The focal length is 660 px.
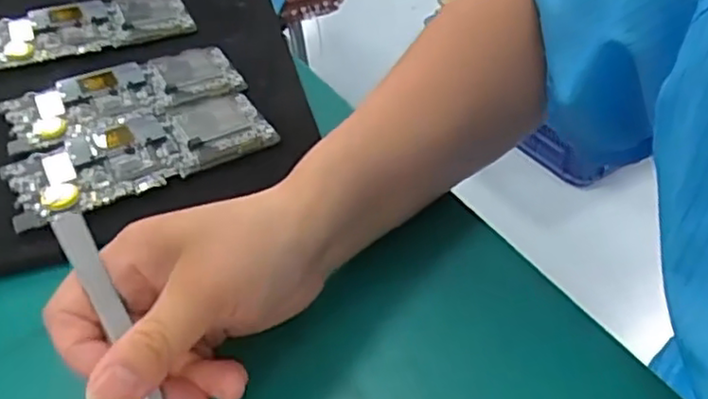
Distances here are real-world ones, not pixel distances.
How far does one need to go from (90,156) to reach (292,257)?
0.631 ft

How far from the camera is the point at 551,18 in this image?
34.4 centimetres

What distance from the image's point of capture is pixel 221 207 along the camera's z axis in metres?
0.292

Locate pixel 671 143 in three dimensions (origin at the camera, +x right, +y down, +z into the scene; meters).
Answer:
(0.116, -0.020, 0.234)

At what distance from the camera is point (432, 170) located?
351 millimetres

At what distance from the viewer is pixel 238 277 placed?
0.271 m

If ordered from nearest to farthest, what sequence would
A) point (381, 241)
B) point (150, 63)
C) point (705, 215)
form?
point (705, 215)
point (381, 241)
point (150, 63)

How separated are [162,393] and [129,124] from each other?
0.227 meters

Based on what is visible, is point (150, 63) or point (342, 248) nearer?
point (342, 248)

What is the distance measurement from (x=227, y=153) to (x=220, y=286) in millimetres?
160

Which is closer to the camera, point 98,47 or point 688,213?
point 688,213

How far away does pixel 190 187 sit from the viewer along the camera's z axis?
0.398 m

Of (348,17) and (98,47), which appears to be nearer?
(98,47)

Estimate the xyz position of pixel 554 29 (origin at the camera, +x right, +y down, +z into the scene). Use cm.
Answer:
(10.6, -8.9, 34.2)

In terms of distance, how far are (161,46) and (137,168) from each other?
0.147 m

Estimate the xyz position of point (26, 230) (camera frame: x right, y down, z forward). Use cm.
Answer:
(-17.8, 1.7, 37.1)

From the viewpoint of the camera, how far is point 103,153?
0.415m

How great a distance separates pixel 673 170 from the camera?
9.33 inches

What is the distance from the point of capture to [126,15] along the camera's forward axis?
548mm

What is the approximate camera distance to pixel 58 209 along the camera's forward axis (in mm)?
379

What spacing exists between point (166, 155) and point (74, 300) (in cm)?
16.2

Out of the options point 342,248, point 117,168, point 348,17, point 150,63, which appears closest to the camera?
point 342,248

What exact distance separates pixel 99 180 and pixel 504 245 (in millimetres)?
238
